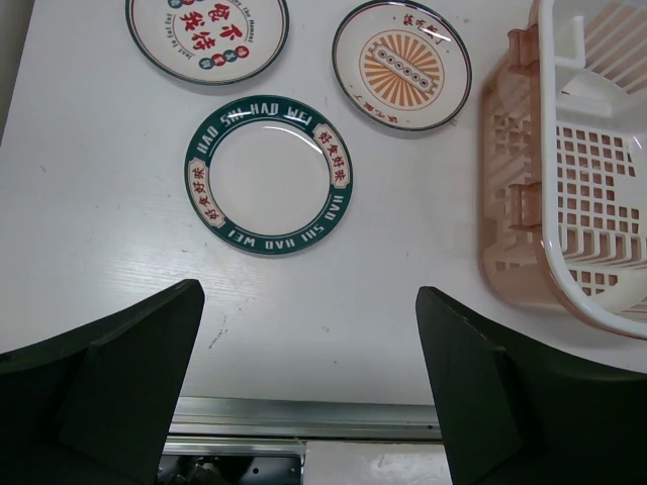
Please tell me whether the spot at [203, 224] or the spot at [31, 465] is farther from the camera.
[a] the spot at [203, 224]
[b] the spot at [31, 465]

a

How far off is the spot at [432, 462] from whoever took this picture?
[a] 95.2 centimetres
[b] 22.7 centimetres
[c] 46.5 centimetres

c

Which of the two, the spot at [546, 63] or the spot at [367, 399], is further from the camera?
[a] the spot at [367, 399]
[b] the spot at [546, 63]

a

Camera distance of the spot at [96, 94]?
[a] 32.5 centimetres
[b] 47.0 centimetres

b

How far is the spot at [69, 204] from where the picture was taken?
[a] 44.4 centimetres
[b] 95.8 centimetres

a

